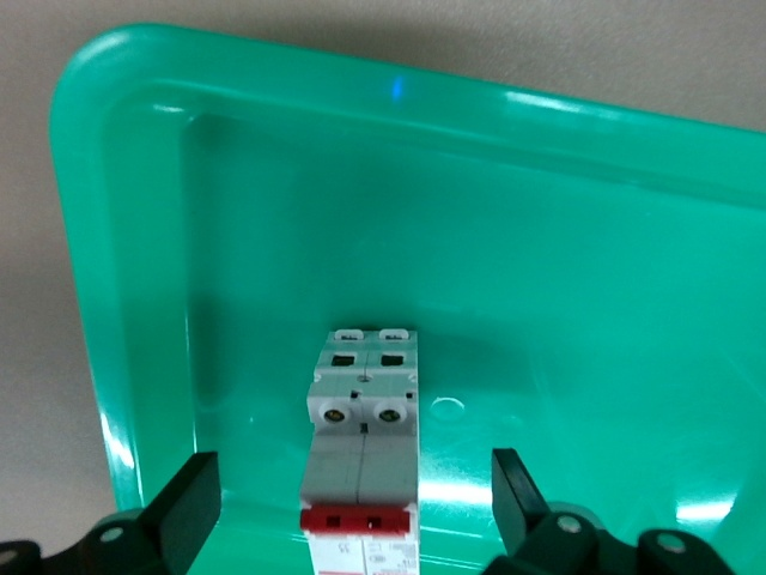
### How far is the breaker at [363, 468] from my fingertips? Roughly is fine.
approximately 3 cm

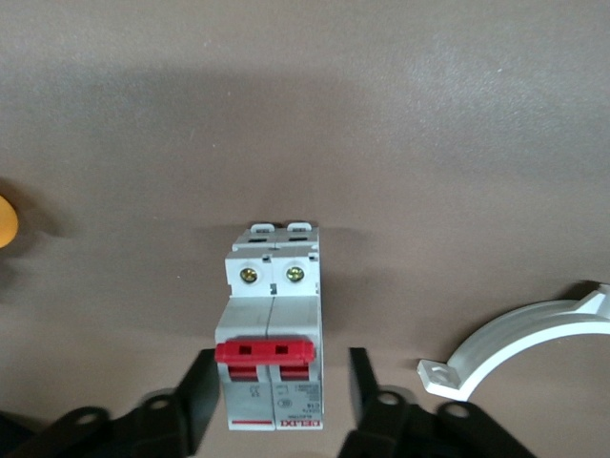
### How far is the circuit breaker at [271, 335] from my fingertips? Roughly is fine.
approximately 5 cm

